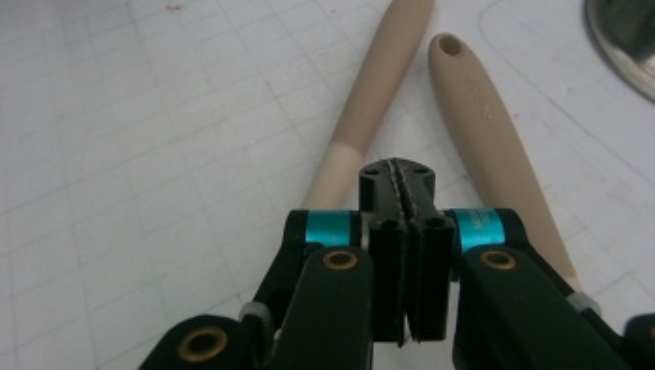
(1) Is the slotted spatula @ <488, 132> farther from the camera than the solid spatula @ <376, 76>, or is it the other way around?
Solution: The solid spatula
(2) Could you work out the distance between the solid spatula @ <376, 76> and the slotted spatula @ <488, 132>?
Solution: About 0.053m
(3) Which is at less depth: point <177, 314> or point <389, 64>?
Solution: Point <177, 314>
